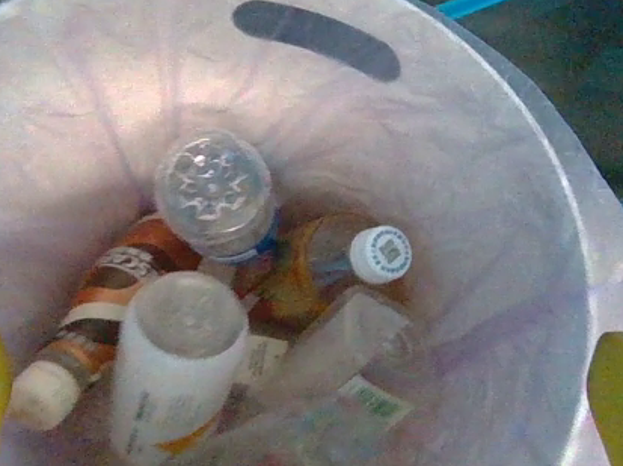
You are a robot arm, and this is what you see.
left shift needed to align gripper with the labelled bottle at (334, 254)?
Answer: No.
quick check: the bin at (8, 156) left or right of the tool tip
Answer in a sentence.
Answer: With respect to the fingers, the bin at (8, 156) is located on the left.
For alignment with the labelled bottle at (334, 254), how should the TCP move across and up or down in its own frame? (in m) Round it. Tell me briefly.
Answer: Go 0.02m to the right and 0.14m down.
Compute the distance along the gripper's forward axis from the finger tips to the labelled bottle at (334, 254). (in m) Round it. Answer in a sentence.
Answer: The approach-axis offset between the TCP and the labelled bottle at (334, 254) is 0.22m.
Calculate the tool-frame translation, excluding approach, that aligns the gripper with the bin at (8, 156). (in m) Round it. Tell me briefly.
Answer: Move the gripper 0.14m to the left and 0.06m down.
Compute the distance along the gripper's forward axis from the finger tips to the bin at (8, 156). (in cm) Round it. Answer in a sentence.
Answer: Along where the gripper points, the separation between its tips and the bin at (8, 156) is 18cm.
